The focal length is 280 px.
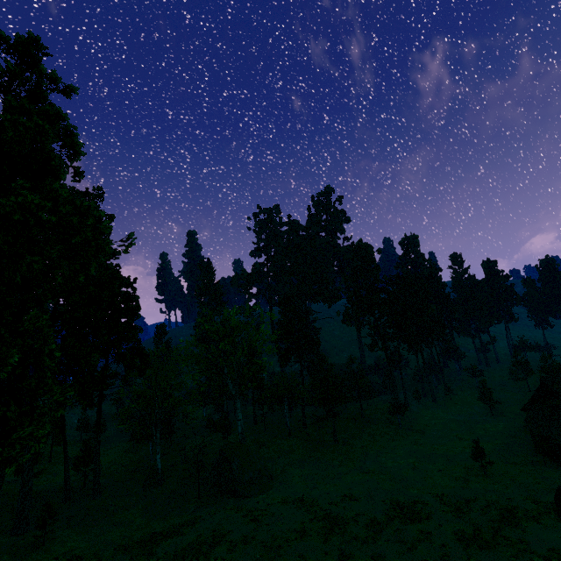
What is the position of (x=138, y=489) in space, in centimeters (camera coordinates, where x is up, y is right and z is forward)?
(-2727, -1858, 3659)

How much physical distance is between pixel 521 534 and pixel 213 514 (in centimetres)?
2726

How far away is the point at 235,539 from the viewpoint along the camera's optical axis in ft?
81.6

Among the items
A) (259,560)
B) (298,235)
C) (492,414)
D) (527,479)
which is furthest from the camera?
(298,235)

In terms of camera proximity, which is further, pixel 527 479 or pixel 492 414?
pixel 492 414

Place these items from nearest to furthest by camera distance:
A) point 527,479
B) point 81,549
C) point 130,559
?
1. point 130,559
2. point 81,549
3. point 527,479

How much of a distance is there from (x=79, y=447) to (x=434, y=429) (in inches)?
2784

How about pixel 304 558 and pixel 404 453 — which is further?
pixel 404 453

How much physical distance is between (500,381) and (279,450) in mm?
59391

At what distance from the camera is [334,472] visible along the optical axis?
122ft

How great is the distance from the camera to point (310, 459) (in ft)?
135

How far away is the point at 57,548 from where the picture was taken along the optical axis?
2656cm

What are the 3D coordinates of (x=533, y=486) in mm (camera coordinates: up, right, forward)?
(-20457, 25061, 27797)

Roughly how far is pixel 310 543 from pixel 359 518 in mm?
5984

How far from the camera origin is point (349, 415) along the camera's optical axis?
54750mm

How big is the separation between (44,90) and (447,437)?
60.1 m

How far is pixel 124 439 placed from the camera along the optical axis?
63469mm

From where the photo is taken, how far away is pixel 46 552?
84.5 feet

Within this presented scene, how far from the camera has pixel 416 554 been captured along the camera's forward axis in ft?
69.2

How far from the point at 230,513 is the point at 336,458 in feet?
57.5

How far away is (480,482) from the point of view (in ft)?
98.8

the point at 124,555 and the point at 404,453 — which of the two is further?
the point at 404,453

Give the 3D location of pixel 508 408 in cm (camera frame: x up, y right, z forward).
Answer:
(-2431, 4322, 5309)
